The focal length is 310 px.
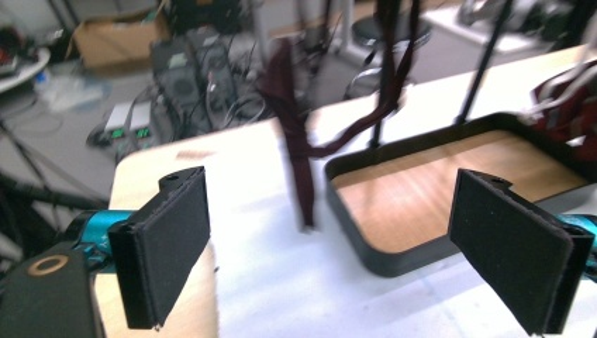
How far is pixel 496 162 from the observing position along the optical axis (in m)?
0.266

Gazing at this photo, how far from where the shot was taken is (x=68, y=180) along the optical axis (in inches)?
52.35

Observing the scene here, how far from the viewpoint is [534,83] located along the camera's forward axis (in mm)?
378

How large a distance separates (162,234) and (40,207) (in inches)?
45.66

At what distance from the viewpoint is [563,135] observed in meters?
0.237

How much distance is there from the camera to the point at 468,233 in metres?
0.092

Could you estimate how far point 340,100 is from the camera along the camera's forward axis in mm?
1606

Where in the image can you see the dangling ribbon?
(296, 141)

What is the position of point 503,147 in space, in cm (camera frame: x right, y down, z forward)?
(18.8, -2.0, 27.9)

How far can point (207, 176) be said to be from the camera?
292 mm

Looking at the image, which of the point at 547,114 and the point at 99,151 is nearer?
the point at 547,114

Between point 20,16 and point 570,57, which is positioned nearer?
point 570,57

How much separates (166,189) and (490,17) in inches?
105.97

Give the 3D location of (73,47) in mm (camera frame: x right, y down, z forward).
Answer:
(-1685, -913, 2270)

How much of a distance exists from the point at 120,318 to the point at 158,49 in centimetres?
143.3

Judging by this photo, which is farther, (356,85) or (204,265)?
(356,85)

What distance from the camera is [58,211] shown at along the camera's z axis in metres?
1.009

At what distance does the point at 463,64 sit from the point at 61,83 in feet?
8.463
